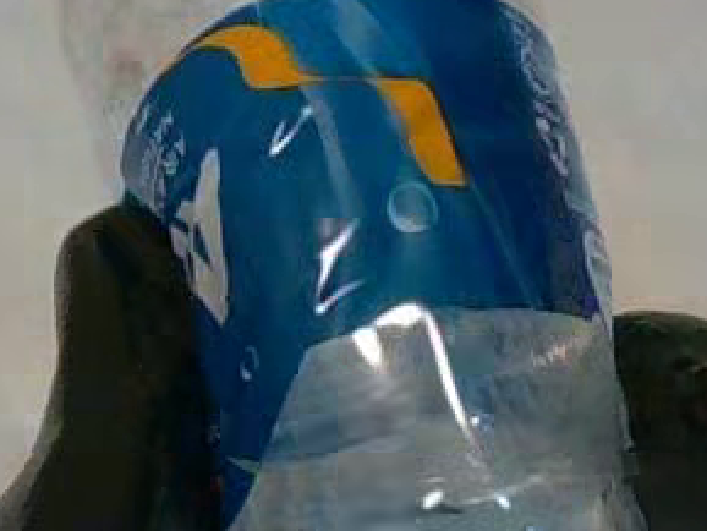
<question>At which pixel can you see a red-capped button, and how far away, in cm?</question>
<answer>I can't see the red-capped button here.</answer>
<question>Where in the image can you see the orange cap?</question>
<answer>There isn't an orange cap in this view.</answer>
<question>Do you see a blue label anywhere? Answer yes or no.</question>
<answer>Yes.</answer>
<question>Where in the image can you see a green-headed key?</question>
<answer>The camera can't see the green-headed key from here.</answer>
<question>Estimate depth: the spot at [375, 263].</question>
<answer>It's about 7.5 cm away.</answer>
